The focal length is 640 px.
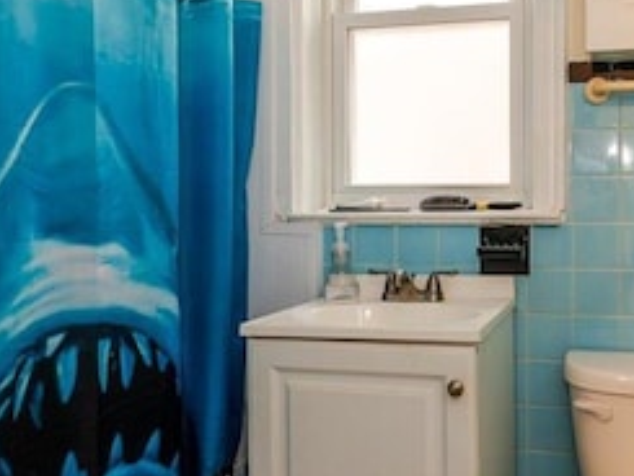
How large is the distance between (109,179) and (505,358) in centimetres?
92

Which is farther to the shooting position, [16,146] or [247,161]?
[247,161]

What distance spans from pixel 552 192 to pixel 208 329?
886 mm

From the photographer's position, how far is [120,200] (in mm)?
1375

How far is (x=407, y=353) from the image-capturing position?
1.22 metres

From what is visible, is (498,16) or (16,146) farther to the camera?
(498,16)

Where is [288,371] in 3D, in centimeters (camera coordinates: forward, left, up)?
(134, 4, -26)

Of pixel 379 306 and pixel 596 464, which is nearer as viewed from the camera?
pixel 596 464

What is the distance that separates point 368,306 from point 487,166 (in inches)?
19.8

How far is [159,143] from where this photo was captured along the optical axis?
145cm

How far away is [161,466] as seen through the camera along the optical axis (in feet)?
4.96

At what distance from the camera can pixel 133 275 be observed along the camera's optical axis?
4.63ft

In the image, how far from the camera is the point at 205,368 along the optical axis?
160 cm

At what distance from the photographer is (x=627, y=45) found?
1.32m

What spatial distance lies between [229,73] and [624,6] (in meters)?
0.94

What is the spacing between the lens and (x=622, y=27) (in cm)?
132

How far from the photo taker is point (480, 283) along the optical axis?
1571mm

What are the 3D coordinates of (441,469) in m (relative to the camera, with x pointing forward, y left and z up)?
(1.22, -0.25, -0.44)

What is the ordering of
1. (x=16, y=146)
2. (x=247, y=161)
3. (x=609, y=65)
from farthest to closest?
(x=247, y=161)
(x=609, y=65)
(x=16, y=146)

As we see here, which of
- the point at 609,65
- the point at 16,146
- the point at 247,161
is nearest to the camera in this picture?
the point at 16,146

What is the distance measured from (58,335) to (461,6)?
122cm

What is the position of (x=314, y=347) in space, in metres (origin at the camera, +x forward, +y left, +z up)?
(1.31, -0.01, -0.21)

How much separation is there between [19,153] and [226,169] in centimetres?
49
